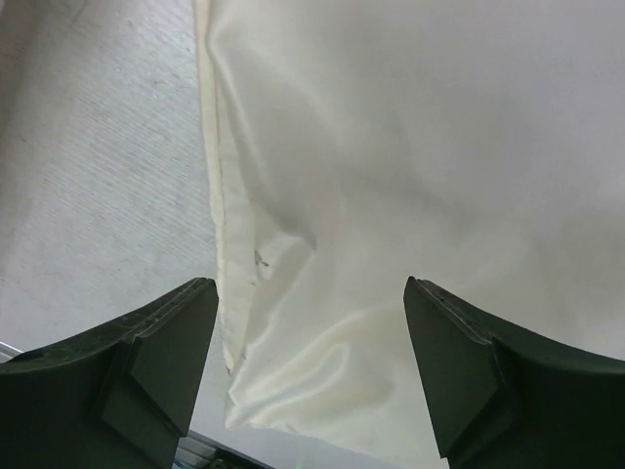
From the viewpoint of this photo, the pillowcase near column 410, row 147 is 176 mm away.
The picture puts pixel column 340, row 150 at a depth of 182 mm.
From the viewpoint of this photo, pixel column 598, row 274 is 202 mm away.
